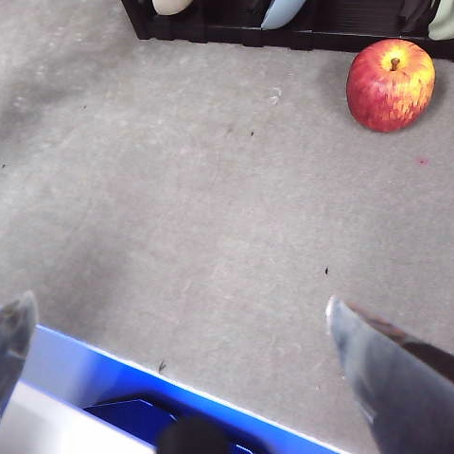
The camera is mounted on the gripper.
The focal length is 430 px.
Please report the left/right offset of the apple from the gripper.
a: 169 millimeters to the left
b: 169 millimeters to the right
b
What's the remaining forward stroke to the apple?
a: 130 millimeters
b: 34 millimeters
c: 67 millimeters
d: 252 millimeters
d
